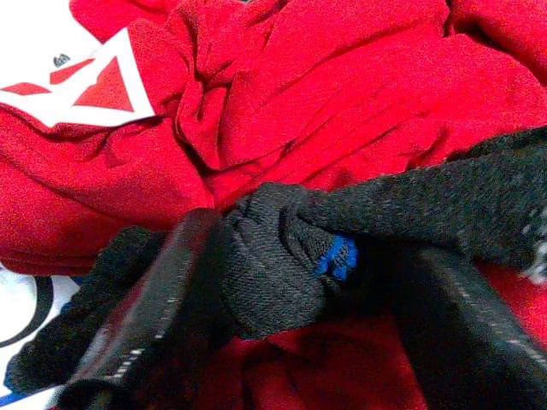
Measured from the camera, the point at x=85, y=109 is 4.8in away.
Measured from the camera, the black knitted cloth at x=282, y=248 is 3.8in away.
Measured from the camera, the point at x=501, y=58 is 4.9in away.
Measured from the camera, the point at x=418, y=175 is 3.3in away.
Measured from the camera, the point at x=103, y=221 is 4.9in away.
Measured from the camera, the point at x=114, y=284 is 4.0in away.
